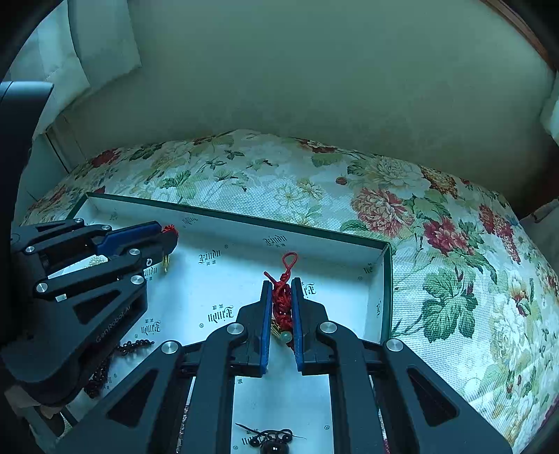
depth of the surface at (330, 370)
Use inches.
approx. 2.6 in
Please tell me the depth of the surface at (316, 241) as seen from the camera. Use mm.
approx. 141 mm
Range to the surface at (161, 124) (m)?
approx. 0.340 m
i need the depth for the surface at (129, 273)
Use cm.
approx. 9.1 cm
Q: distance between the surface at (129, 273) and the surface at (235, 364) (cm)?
approx. 7.4 cm
